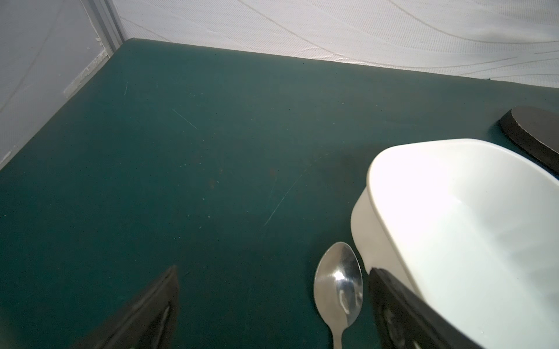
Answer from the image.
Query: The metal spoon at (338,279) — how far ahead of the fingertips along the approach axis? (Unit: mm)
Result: 30
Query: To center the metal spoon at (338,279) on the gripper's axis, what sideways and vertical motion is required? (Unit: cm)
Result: 4.4 to the right, 4.1 down
